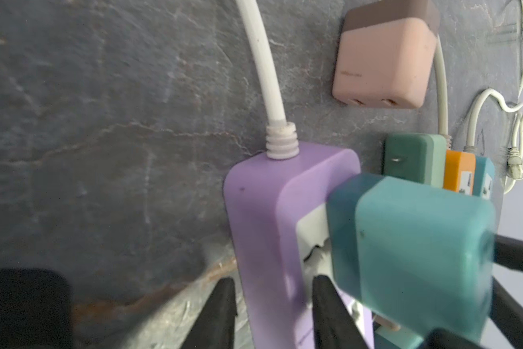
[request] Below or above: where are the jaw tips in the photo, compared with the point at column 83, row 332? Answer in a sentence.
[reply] The jaw tips appear above the point at column 83, row 332 in the photo.
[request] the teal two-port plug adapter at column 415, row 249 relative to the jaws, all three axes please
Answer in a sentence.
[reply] Move 4.2 cm to the right, 2.8 cm up and 0.7 cm back.
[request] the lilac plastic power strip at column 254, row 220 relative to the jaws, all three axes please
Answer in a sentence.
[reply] Move 0.4 cm to the left, 2.2 cm up and 1.1 cm forward.
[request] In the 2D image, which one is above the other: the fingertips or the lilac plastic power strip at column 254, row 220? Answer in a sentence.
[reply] The lilac plastic power strip at column 254, row 220 appears above the fingertips in the 2D image.
